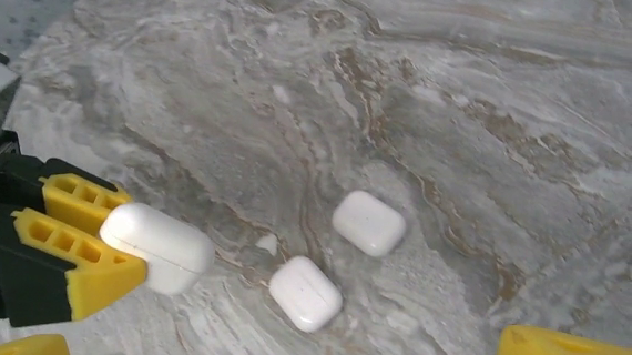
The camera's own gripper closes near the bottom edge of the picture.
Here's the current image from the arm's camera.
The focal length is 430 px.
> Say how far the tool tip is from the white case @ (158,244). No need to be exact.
14 centimetres
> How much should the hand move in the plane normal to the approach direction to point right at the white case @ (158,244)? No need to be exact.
6 centimetres left / 5 centimetres down
